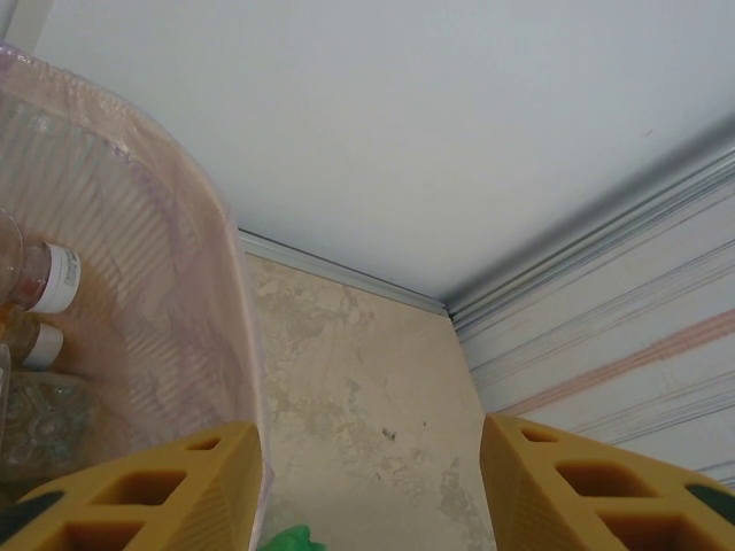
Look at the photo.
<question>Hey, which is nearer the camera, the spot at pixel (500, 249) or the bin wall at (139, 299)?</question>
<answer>The bin wall at (139, 299).</answer>
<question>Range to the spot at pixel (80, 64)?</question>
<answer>50.0 cm.</answer>
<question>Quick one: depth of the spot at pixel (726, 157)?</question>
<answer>79.0 cm.</answer>
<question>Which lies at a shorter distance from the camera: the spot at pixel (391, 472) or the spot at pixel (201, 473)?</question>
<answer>The spot at pixel (201, 473).</answer>
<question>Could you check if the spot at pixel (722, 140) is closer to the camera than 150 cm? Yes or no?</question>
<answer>Yes.</answer>
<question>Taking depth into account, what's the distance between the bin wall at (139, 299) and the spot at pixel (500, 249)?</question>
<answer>88.5 cm.</answer>
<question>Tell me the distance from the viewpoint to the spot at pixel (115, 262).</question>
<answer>26.3 cm.</answer>
